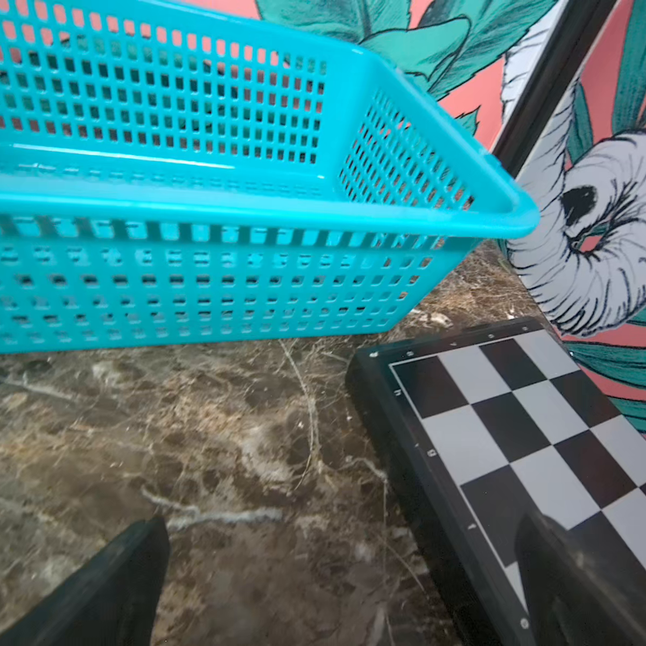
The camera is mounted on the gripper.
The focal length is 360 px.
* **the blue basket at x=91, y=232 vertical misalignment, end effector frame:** Up: 0.060 meters.
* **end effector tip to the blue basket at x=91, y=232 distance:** 0.123 meters.
